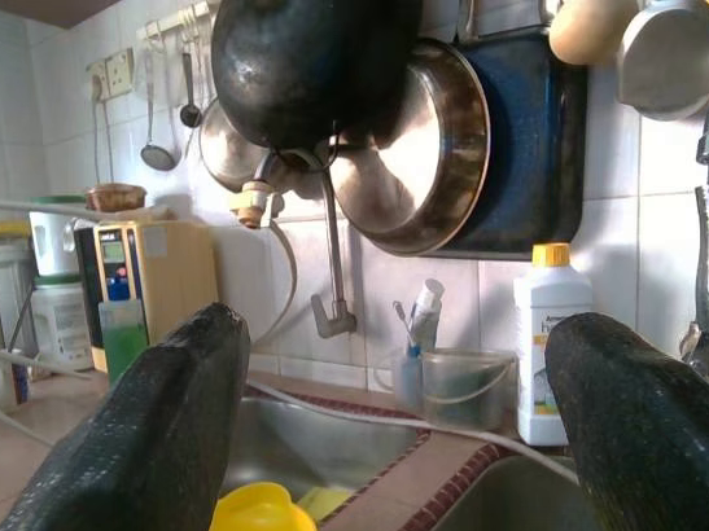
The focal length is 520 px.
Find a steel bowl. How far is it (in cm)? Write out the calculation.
Pixel: (410, 167)
Endpoints: (361, 231), (480, 86)
Apparent span = √((480 − 361)² + (231 − 86)²) = 188 px
Physical span ≈ 23.8 cm
Distance from the camera = focal length × physical span ÷ apparent span = 520 × 23.8 ÷ 188 = 65.8 cm
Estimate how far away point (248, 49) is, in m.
0.624
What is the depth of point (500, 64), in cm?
59.3
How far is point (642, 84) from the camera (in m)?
0.511
